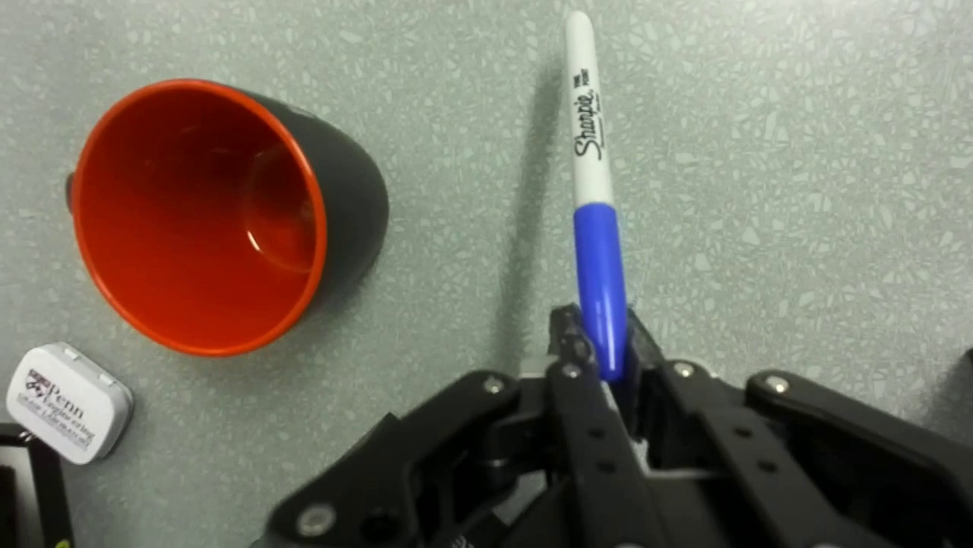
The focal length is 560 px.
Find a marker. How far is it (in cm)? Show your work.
Pixel: (596, 219)
Opposite edges: (574, 198), (612, 194)
Apparent span = sqrt((612 - 574)**2 + (198 - 194)**2) = 38 px
Actual span ~ 1.2 cm
Distance = focal length * actual span / apparent span = 560 * 1.2 / 38 = 17.7 cm
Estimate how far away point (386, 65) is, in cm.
24.4
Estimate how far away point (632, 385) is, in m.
0.141
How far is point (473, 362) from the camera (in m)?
0.262
